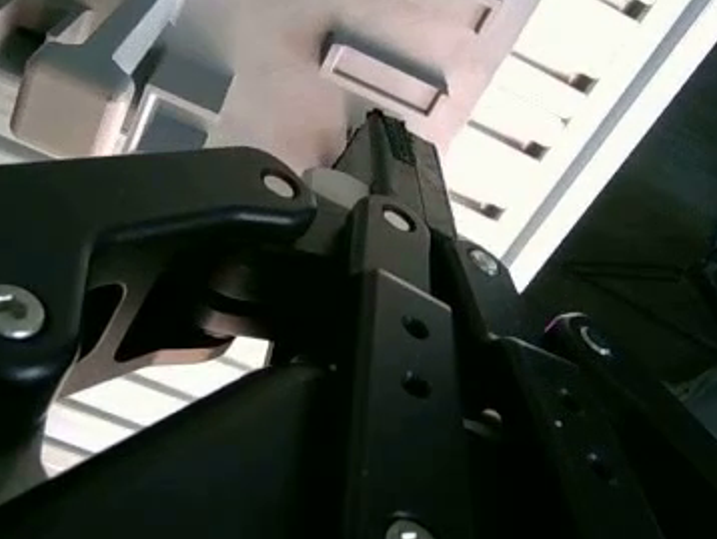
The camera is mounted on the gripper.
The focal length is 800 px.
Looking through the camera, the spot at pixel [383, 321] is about 3.7 in away.
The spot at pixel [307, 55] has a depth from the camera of 14.0 in.
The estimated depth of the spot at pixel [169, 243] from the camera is 3.9 in.
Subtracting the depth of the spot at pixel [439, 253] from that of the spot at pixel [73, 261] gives -1.7 in.
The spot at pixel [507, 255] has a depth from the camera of 16.8 in.
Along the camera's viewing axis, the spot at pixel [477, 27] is 13.3 in out.
